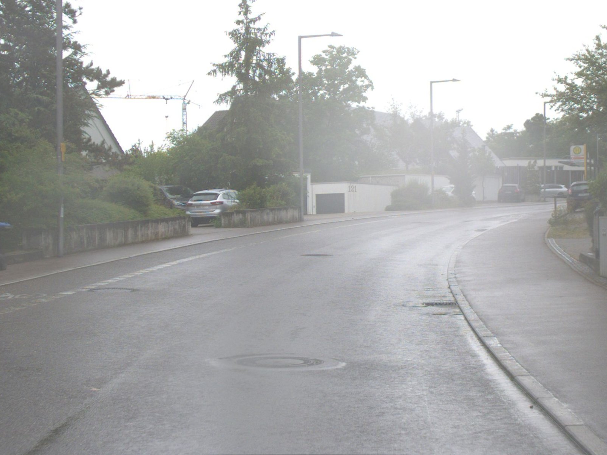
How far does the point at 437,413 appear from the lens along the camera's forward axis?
9755mm

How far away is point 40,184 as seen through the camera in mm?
29128

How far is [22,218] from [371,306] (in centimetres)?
1259

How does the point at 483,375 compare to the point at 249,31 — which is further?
the point at 249,31

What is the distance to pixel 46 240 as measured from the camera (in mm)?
29143

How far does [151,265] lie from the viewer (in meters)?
28.4

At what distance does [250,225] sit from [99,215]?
16336 millimetres

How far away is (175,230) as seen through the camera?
39740 mm

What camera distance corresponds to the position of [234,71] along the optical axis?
5953 cm

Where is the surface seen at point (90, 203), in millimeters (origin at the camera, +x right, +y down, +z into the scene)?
(-5659, -646, 34533)

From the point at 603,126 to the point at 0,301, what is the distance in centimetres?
1129

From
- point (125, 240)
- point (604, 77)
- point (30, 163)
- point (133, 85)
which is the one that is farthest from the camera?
point (133, 85)

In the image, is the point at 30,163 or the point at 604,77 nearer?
the point at 604,77

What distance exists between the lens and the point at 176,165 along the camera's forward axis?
61942mm

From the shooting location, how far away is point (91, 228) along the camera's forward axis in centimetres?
3179

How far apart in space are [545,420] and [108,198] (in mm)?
27207

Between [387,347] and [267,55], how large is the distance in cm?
4602

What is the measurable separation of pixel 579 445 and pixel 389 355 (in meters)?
4.99

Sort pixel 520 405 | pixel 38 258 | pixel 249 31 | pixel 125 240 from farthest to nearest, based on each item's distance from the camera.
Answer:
pixel 249 31
pixel 125 240
pixel 38 258
pixel 520 405

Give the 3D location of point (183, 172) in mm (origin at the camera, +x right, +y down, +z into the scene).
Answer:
(-5724, -2595, 61773)

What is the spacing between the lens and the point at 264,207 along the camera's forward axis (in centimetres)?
5164

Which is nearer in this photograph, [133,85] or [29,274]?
[29,274]

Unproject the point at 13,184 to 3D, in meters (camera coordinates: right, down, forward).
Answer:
(-6.46, -0.95, 28.91)
